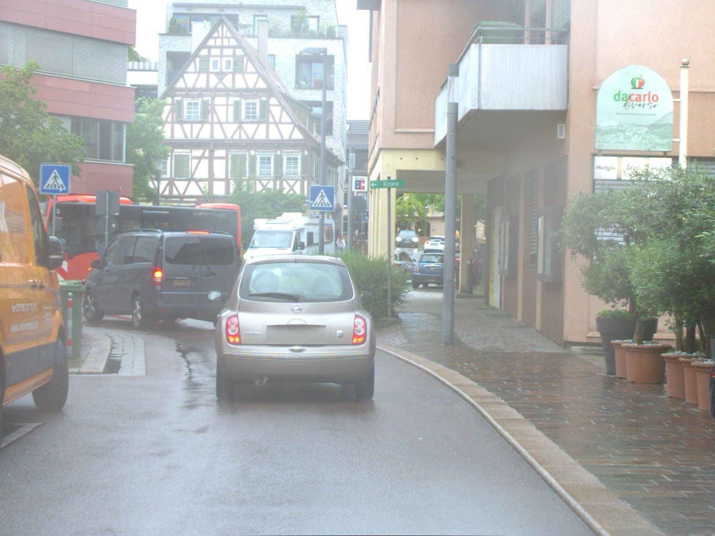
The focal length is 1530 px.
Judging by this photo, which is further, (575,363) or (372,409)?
(575,363)

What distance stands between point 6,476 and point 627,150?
11.7 metres

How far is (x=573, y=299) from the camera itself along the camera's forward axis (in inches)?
957

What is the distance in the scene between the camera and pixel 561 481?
9.85 meters

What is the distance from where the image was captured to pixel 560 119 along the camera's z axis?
25.6m

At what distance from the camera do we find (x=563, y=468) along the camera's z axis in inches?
409

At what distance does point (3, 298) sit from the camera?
32.7 ft

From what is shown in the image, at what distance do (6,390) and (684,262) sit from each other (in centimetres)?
639

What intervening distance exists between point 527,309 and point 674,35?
27.8 feet

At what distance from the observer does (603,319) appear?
2347 centimetres

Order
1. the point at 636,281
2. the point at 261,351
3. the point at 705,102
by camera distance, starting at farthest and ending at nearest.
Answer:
the point at 705,102 > the point at 636,281 > the point at 261,351

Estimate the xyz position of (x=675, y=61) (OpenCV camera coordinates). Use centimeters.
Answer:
(488, -315, 2348)

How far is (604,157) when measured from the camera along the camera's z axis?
23467mm

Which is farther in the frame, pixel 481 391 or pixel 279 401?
pixel 481 391

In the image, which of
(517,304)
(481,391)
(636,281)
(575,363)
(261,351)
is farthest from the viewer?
(517,304)

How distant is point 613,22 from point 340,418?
1071 centimetres

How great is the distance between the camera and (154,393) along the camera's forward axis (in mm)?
16740

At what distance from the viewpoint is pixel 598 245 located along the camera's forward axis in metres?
19.3

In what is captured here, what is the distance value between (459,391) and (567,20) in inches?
437

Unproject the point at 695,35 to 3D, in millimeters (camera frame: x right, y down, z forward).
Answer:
(5182, -3547, 23477)

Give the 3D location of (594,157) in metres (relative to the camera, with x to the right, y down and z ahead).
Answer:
(3.62, -1.67, 23.44)

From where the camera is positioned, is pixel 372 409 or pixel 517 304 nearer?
pixel 372 409

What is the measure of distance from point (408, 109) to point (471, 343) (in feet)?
29.6
